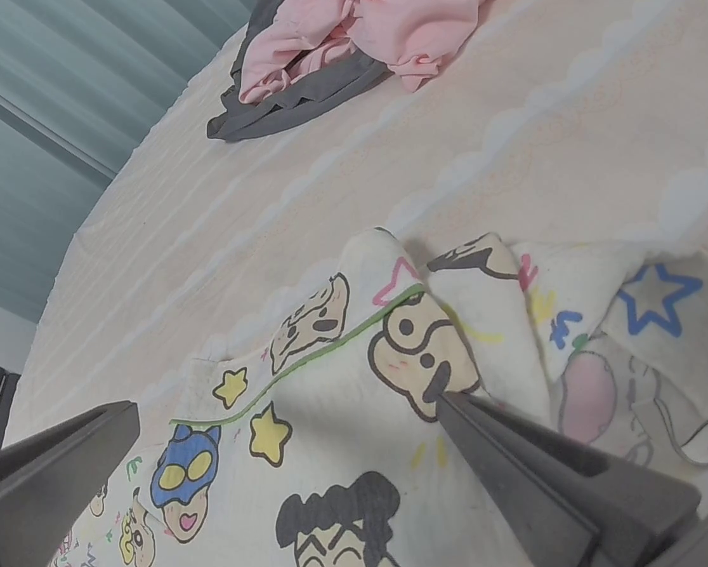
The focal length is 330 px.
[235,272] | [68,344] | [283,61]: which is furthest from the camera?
[68,344]

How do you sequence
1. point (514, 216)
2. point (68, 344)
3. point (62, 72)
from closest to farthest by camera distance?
point (514, 216) < point (68, 344) < point (62, 72)

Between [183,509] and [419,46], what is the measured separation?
282mm

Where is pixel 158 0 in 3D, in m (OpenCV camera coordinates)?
(-0.712, -1.104, 0.833)

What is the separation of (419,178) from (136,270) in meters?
0.361

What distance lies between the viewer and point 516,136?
137mm

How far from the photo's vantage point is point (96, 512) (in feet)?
0.573

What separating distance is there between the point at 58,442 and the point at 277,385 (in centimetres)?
8.2

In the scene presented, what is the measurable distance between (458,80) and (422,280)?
136 mm

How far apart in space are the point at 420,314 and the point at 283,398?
6.0cm

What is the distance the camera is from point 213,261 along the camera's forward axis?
243 millimetres

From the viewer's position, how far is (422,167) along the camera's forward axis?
0.162 metres

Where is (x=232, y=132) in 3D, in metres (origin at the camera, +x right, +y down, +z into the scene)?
(-0.126, -0.161, 0.309)

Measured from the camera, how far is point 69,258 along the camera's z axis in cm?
92.4

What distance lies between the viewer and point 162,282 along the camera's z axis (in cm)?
28.8

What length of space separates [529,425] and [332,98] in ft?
0.798

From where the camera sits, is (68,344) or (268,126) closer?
(268,126)

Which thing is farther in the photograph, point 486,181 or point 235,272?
point 235,272

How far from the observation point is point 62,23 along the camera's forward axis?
712 millimetres

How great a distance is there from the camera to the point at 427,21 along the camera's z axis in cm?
16.9

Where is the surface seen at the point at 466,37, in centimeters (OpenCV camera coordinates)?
(8.0, -15.1, 17.6)

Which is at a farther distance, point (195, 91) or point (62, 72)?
point (62, 72)

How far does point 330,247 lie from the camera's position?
0.175m
